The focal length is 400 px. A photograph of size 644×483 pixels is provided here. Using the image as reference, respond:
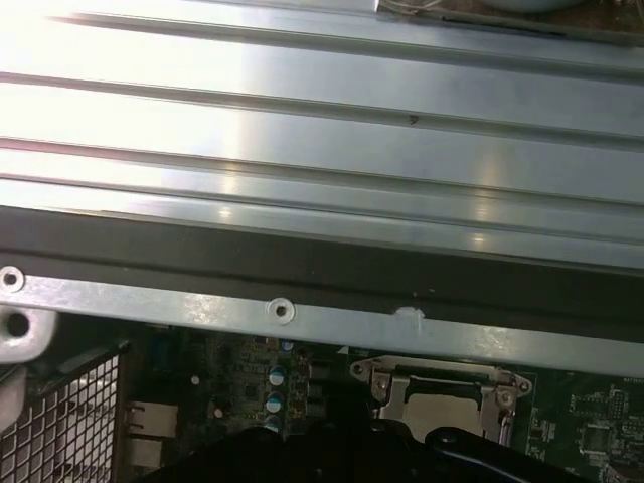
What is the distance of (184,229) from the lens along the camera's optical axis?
0.072 meters

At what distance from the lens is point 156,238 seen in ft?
0.236

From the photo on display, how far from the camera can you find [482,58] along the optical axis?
0.240 metres

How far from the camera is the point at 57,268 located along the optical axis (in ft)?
0.240

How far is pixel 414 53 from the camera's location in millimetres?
240

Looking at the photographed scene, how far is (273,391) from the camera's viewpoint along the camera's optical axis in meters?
0.226

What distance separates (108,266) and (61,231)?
10mm

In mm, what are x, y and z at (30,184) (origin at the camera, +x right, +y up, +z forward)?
(-175, 37, 236)

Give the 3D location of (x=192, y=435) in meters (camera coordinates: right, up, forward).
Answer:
(-0.075, -0.109, 0.229)

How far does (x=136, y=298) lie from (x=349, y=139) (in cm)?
19.5

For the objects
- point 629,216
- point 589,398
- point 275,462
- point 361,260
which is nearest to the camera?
point 361,260

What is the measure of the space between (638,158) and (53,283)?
1.010 feet

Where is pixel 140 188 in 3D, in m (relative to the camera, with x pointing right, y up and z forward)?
(-0.109, 0.035, 0.238)

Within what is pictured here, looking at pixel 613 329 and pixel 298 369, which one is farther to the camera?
pixel 298 369

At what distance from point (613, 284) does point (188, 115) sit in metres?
0.227

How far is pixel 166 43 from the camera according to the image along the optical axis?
23.4 centimetres

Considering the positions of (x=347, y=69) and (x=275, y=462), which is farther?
(x=347, y=69)

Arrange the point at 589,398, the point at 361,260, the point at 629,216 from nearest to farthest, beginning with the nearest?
1. the point at 361,260
2. the point at 589,398
3. the point at 629,216

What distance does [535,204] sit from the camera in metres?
0.251

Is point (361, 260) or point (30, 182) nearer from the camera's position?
point (361, 260)

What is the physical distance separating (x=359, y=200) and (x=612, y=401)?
0.187 metres

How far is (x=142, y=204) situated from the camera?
23.8cm

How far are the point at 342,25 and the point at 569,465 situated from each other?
0.951ft
